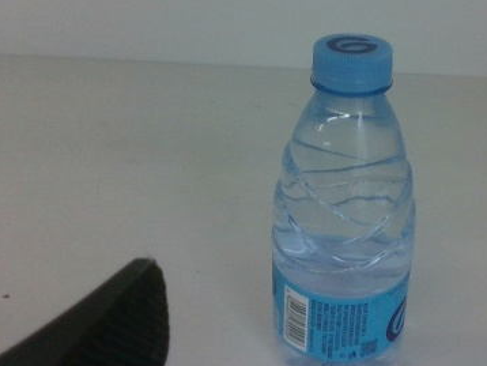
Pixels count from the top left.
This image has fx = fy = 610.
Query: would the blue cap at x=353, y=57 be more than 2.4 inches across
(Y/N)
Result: N
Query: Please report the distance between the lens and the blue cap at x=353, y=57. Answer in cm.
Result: Depth: 22.8 centimetres.
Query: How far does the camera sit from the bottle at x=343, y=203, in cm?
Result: It's 24.1 centimetres away.
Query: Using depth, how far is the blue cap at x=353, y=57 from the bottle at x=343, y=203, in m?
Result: ~0.057 metres
